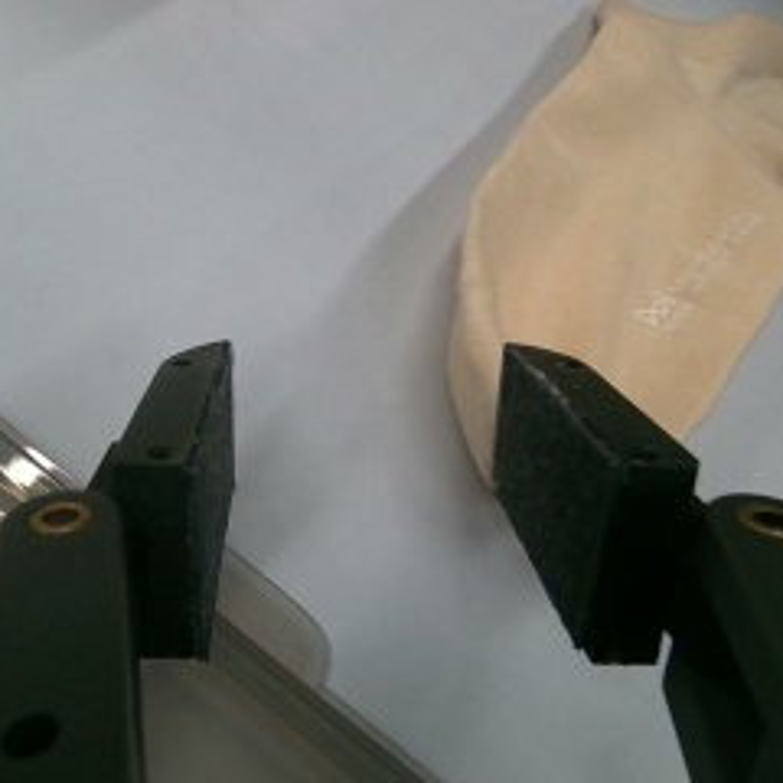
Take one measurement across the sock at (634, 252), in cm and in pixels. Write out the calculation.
Physical size ≈ 7.7 cm
Endpoints: (500, 161), (751, 331)
Size in the image = √((751 − 500)² + (331 − 161)²) = 303 px
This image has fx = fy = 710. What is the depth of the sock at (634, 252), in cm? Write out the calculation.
Depth = focal length × physical size ÷ size in the image = 710 × 7.7 ÷ 303 = 18.0 cm
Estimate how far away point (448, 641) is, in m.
0.128
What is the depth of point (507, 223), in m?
0.169
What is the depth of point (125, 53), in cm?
16.4
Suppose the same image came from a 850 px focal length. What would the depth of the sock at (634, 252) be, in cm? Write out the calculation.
Depth = focal length × physical size ÷ size in the image = 850 × 7.7 ÷ 303 = 21.6 cm
